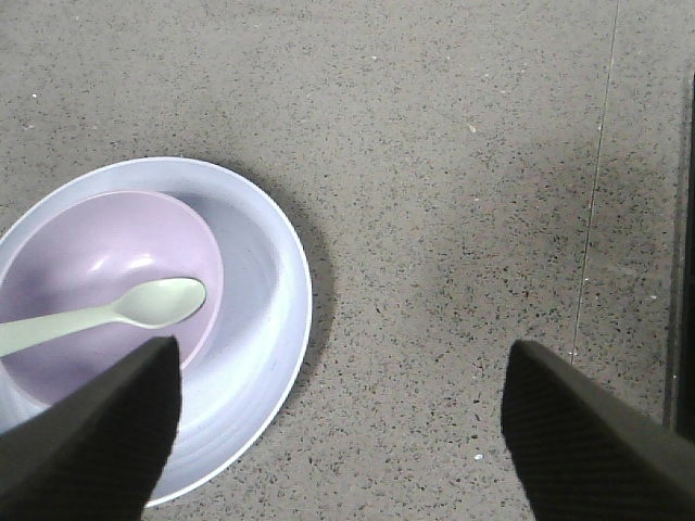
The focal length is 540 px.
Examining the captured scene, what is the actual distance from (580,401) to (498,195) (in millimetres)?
301

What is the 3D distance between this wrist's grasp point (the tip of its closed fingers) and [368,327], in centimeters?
22.7

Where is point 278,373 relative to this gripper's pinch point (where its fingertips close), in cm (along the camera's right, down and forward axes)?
(-4.1, 4.9, 20.0)

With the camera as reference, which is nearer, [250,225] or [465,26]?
[250,225]

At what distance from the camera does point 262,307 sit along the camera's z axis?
349 millimetres

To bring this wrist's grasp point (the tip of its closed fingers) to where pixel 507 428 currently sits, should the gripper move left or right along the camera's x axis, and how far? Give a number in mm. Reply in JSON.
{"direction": "right", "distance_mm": 35}

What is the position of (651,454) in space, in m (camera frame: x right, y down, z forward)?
(0.042, 0.030, 0.076)

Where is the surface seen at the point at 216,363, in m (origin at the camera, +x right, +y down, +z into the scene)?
(-0.082, 0.077, 0.337)

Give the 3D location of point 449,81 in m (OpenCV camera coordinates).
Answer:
(0.079, -0.124, 0.427)

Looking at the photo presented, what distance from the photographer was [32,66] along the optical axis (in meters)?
0.475

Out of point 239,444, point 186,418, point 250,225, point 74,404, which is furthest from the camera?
point 250,225

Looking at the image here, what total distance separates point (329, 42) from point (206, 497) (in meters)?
0.350

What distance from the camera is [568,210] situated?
37.0 centimetres

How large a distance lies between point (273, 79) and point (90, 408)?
1.281 ft

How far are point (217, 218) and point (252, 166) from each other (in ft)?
0.176

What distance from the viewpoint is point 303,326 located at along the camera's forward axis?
12.70 inches

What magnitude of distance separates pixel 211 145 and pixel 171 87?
73 mm

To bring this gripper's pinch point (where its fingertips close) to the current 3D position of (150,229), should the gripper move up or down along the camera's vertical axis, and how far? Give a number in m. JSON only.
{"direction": "up", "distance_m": 0.037}

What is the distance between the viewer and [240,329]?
345 mm

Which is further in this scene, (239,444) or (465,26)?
(465,26)

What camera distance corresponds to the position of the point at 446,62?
43.6 centimetres

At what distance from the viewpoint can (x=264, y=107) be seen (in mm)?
430

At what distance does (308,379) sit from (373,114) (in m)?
0.206

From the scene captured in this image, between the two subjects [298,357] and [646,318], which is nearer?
[298,357]

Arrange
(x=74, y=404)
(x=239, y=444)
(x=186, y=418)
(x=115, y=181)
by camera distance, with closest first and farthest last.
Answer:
(x=74, y=404)
(x=239, y=444)
(x=186, y=418)
(x=115, y=181)

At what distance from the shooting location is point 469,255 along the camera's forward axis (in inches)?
14.22

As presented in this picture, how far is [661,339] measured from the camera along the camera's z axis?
1.079ft
